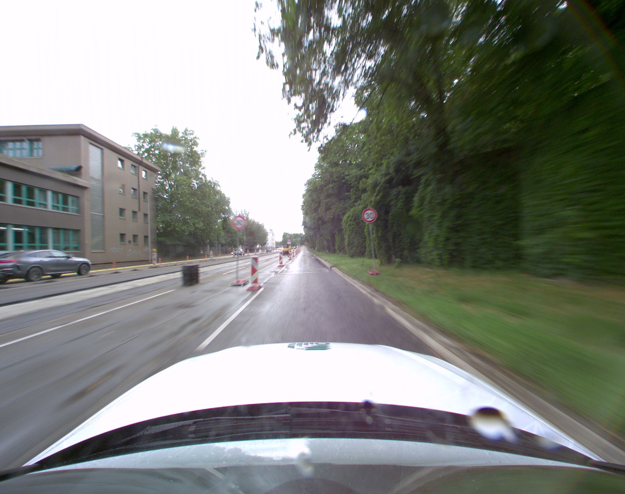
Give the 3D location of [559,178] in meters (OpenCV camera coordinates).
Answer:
(5.71, -1.57, 6.14)

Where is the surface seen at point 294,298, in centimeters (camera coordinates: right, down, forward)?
(-55, 152, 785)

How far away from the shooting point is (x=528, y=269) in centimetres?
758

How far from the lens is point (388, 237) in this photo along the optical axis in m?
14.8

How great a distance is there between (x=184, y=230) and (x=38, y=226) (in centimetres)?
2141

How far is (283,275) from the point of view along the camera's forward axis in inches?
599

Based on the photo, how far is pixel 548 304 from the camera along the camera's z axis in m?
4.55

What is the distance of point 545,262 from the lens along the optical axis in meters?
6.72

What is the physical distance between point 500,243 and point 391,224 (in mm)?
6256

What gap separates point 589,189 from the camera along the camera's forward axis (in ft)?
18.8

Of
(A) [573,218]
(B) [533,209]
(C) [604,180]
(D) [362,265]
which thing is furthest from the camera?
(D) [362,265]

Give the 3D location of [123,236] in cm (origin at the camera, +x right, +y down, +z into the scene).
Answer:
(-2776, -159, 3713)

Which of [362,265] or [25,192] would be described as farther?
[25,192]

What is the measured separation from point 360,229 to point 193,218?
36.1 metres

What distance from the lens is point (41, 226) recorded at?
25413 mm

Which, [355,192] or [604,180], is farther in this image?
[355,192]

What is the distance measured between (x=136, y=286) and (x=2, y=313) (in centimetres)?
500

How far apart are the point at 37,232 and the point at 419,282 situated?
3537 centimetres

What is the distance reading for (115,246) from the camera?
3543 cm

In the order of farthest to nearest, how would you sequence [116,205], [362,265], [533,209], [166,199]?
[166,199] → [116,205] → [362,265] → [533,209]

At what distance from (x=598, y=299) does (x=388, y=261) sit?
10.8m

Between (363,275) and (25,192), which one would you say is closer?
(363,275)

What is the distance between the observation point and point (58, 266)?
1440 cm
